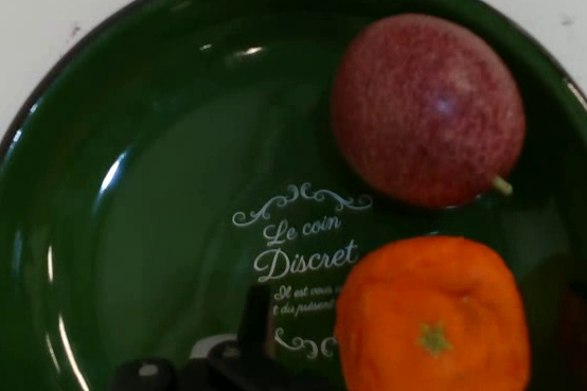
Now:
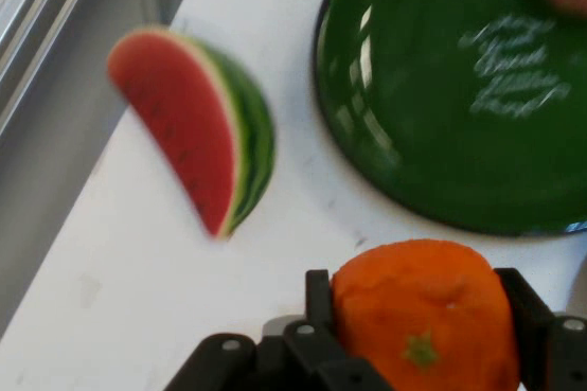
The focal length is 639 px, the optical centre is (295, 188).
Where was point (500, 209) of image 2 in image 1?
out of view
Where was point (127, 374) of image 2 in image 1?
out of view
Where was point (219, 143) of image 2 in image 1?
out of view
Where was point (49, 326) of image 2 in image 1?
out of view
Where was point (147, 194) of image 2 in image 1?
out of view
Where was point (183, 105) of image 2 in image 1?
out of view
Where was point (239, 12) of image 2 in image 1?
out of view
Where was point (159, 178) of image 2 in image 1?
out of view
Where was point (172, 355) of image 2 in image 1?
out of view
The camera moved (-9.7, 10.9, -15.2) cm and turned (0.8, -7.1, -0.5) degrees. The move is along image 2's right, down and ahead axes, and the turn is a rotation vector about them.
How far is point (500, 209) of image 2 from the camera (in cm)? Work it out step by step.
Match in image 1: out of view, so can't triangulate
Depth by eye ≈ 36.3 cm
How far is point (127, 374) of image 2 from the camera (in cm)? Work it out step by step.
Match in image 1: out of view, so can't triangulate
Depth by eye ≈ 39.9 cm
